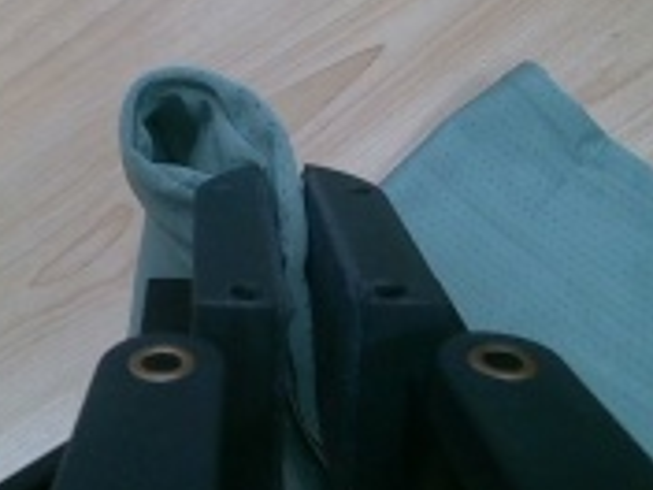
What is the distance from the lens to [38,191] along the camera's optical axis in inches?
9.09

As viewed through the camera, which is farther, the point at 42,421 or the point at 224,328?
the point at 42,421

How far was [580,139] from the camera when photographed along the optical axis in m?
0.252

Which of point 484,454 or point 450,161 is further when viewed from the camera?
point 450,161

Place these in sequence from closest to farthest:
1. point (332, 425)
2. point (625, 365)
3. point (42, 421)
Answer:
point (332, 425) → point (42, 421) → point (625, 365)

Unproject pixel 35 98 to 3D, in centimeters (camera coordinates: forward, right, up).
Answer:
(24.3, -9.2, 4.6)

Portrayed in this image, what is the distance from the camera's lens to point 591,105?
10.21 inches

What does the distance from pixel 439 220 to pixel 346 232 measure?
0.482 ft

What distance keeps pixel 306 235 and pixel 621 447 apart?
5.7 cm

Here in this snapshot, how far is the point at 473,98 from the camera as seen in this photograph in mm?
258

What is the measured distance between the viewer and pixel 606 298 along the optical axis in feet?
0.772

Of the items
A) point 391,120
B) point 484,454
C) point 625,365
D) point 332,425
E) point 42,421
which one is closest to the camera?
point 484,454

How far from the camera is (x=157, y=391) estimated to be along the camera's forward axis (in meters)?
0.069

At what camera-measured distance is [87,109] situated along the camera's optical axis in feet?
0.797

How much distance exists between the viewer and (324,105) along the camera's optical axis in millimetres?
251

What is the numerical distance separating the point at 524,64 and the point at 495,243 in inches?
2.38

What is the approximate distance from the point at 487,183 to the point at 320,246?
153 millimetres

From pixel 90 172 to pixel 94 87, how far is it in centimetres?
3.0

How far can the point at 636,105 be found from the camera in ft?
0.857

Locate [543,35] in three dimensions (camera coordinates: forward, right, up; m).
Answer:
(0.269, 0.069, 0.068)

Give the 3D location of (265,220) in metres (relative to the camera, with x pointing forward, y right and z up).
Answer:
(0.099, -0.008, 0.003)

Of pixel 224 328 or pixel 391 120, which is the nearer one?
pixel 224 328
